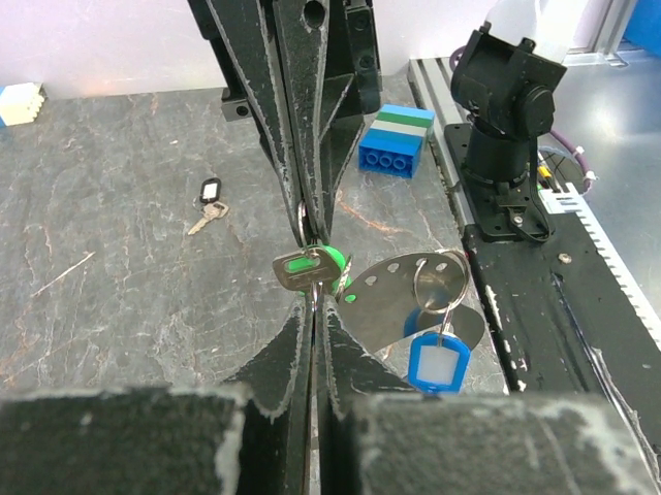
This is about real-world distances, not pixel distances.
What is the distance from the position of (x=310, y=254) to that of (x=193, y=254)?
0.302 metres

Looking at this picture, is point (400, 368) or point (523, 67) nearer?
point (400, 368)

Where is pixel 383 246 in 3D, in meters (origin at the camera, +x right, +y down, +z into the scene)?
(0.051, 0.000, 0.434)

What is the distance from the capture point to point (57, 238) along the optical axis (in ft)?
1.523

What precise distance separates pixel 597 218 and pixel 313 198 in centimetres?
39.2

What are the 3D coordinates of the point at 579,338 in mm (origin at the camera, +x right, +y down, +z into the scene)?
(197, 72, 355)

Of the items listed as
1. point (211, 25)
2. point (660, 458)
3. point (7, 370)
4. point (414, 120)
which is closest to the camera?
point (211, 25)

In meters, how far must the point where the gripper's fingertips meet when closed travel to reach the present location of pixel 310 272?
0.019

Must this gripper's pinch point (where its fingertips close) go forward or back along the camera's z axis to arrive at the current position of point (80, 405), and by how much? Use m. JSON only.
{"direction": "back", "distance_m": 0.116}

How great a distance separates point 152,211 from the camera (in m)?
0.487

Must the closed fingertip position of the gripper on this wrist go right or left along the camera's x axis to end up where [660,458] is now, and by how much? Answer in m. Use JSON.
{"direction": "right", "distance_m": 0.217}

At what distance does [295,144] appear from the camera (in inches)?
6.33

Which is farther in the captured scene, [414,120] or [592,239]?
[414,120]

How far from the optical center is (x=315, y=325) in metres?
0.118

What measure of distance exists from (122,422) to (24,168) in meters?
0.657

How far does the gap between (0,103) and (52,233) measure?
0.299 metres

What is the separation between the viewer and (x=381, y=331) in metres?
0.164

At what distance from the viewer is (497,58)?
1.272 ft

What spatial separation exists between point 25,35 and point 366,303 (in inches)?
30.46

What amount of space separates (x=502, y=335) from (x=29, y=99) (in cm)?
70.7

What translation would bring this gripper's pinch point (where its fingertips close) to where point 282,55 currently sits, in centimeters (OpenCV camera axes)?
(-1.2, -8.7, 0.9)

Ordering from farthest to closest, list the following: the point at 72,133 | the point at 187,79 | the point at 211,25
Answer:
the point at 187,79, the point at 72,133, the point at 211,25

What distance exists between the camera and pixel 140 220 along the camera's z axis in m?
0.479

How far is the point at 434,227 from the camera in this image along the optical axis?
0.449m

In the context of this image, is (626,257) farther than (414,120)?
No

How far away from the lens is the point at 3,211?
50.0 centimetres

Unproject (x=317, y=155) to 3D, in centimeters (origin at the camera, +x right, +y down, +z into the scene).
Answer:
(-0.5, -3.3, 16.2)
